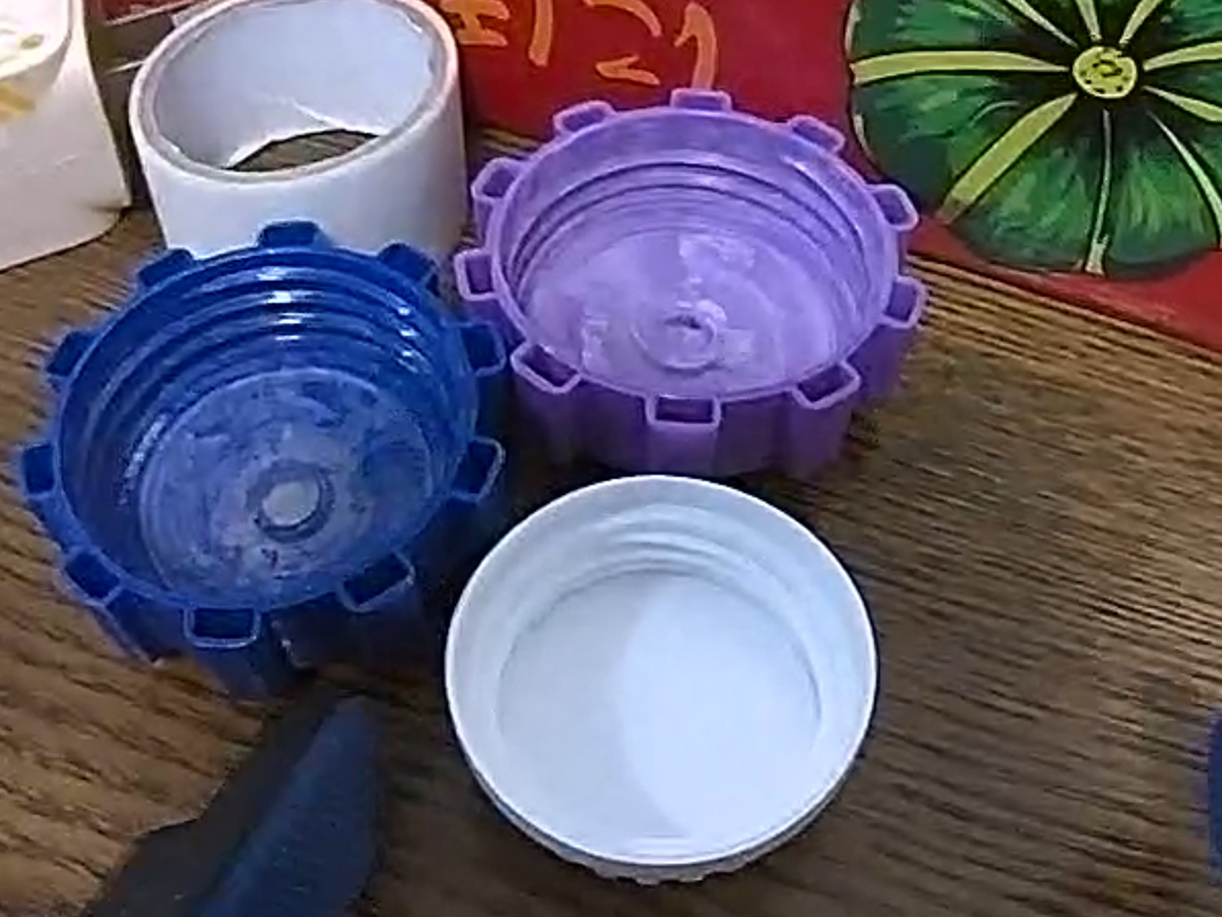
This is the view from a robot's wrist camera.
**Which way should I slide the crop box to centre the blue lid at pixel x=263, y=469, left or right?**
left

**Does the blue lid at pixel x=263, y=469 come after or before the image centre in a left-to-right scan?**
before

